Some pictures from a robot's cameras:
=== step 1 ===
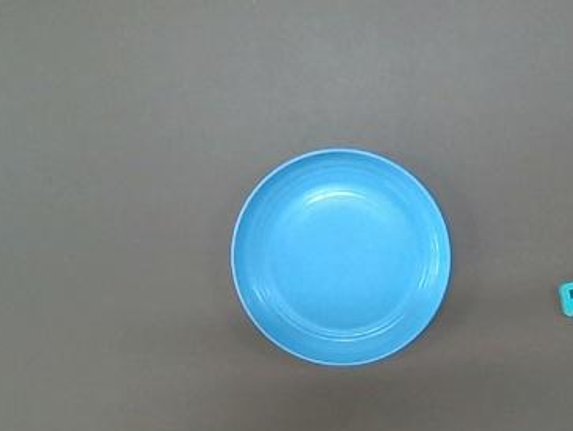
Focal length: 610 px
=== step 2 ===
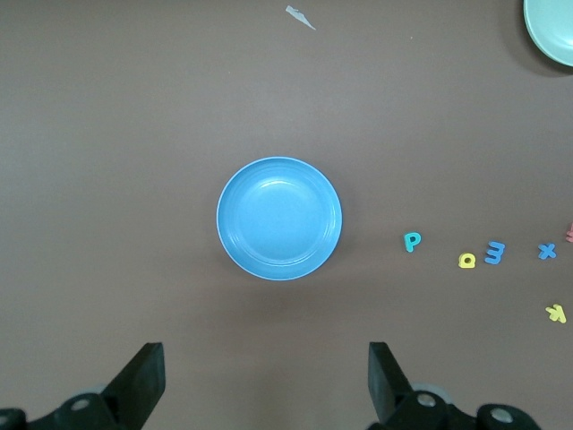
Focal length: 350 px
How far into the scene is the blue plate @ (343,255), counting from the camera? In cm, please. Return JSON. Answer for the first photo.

{"answer_cm": 56.6}

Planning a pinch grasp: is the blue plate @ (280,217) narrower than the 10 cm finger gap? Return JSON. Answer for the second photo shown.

{"answer": false}

